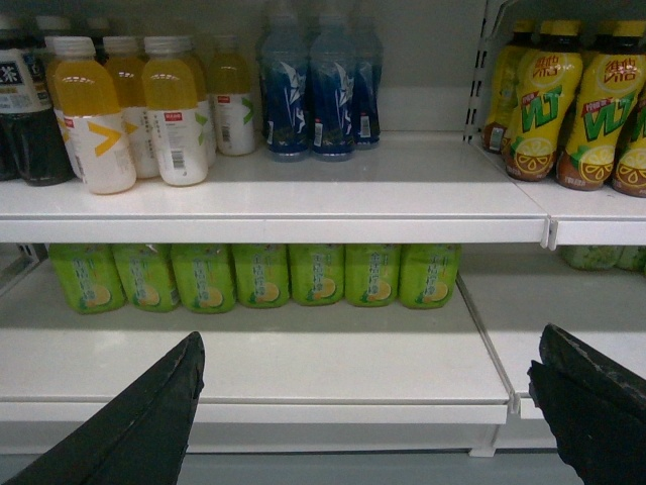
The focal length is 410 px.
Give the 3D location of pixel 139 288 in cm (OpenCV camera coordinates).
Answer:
(-33.7, 6.6, 71.0)

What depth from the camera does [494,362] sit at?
2.126ft

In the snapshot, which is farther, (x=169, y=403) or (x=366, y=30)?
(x=366, y=30)

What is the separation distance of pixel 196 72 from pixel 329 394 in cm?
49.0

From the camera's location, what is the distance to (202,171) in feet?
1.879

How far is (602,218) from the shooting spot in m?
0.498

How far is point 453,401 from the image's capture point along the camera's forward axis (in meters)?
0.592

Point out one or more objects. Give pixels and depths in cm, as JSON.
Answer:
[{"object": "shelf", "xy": [304, 367], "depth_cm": 63.5}]

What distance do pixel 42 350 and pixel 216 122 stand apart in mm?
473

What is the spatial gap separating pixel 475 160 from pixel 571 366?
662 mm

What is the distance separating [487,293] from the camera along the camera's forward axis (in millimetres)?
797

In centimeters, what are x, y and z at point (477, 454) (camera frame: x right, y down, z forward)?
(25.6, 35.3, 69.6)

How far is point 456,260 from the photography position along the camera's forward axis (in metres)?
0.715

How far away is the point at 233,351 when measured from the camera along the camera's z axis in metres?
0.661

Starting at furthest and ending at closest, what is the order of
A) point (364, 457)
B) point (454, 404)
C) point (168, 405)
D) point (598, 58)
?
1. point (364, 457)
2. point (454, 404)
3. point (598, 58)
4. point (168, 405)

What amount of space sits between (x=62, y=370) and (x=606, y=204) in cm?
82.8

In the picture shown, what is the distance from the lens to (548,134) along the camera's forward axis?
1.842 feet

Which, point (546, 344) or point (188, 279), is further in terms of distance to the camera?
point (188, 279)
